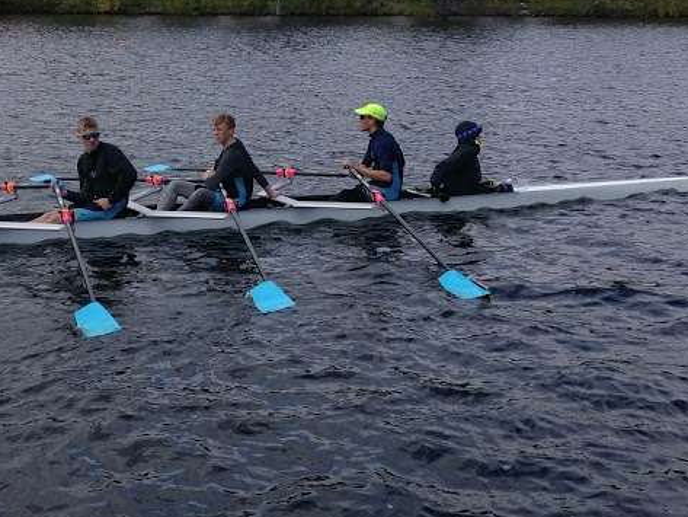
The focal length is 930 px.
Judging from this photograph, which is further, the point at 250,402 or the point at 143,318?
the point at 143,318

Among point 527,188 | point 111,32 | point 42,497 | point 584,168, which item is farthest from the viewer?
point 111,32

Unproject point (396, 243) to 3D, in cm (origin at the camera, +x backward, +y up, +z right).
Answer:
(-1671, 28, 88)

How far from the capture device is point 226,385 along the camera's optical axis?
1107 centimetres

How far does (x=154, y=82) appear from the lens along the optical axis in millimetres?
36845

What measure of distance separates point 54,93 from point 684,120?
856 inches

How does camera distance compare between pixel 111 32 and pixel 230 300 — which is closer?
pixel 230 300

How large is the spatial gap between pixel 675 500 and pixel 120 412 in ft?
18.2

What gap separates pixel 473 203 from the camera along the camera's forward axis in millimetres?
18471

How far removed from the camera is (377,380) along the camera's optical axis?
11.5 meters

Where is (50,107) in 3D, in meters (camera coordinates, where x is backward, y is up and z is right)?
(-29.51, 4.94, -9.65)

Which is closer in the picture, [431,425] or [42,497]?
[42,497]

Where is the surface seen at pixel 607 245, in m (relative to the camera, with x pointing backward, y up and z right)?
(-17.12, 0.28, 4.50)

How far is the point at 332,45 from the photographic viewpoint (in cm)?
5630

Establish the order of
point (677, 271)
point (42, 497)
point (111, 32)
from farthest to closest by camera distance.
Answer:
point (111, 32) > point (677, 271) > point (42, 497)

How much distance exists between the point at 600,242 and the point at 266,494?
10.0 m

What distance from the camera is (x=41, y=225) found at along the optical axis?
47.8ft

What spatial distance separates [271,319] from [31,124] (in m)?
16.2

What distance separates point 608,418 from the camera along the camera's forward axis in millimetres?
11009

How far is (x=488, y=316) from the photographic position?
13.7 metres

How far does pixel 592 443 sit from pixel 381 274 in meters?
5.34

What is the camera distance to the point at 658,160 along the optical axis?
1003 inches

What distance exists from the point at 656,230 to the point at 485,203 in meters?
3.06
